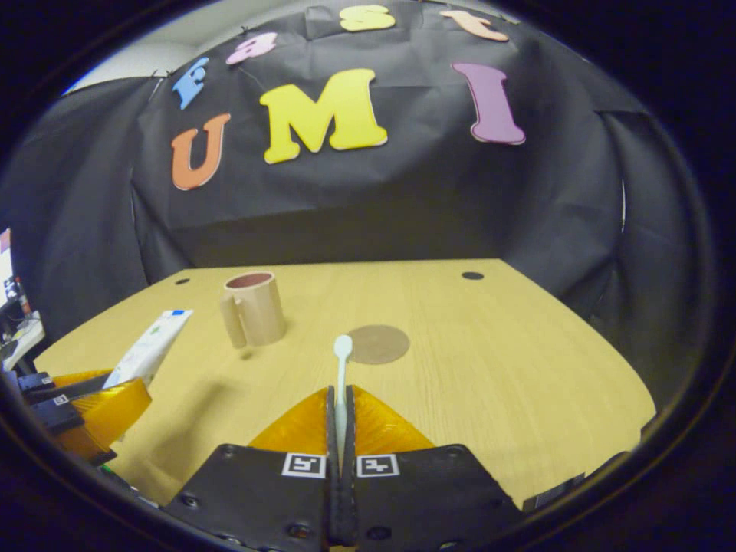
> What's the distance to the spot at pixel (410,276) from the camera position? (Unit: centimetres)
58.5 cm.
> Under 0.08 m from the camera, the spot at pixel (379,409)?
No.
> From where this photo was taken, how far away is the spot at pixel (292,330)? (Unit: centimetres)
37.4 cm.
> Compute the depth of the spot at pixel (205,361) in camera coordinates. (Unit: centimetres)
28.9 cm.
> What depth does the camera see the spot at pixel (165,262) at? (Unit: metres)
0.837 m.
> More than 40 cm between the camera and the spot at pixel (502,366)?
No.
